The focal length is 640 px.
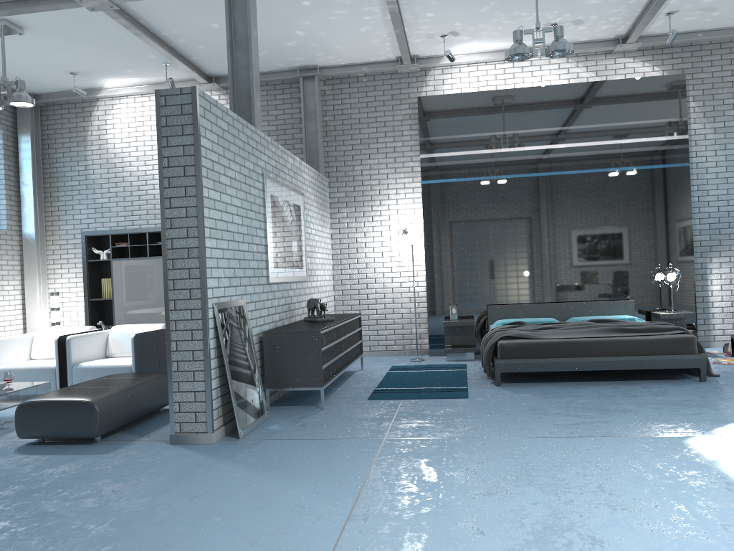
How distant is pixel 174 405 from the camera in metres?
4.48

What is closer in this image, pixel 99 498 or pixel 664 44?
pixel 99 498

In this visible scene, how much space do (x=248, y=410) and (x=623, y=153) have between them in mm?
5971

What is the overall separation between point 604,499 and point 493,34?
6237 millimetres

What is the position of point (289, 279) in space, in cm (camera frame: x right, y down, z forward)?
(-80, 4, 657)

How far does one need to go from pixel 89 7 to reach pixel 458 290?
17.5 feet

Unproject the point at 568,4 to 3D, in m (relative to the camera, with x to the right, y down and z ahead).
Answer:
(2.22, -2.98, 7.00)

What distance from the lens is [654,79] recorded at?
8.11 m

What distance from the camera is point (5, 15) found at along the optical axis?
6338 mm

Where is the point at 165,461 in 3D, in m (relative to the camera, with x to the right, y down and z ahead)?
(-1.28, 1.18, 4.04)

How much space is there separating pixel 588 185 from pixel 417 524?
21.1ft

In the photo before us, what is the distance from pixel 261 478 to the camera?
11.8 feet

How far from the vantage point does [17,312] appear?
9.20m

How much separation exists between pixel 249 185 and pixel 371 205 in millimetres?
3504

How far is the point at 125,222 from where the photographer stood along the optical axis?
9.34 metres

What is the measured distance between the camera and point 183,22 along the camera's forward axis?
23.0 feet

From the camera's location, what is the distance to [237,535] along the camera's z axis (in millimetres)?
2809

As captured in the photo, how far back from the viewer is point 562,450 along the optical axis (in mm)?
3890

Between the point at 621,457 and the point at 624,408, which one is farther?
the point at 624,408

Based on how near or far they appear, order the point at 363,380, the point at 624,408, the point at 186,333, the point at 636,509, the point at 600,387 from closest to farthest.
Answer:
the point at 636,509 → the point at 186,333 → the point at 624,408 → the point at 600,387 → the point at 363,380

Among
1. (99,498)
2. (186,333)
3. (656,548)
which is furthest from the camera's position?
(186,333)

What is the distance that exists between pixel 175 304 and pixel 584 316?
17.4 feet

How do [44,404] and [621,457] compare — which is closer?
[621,457]
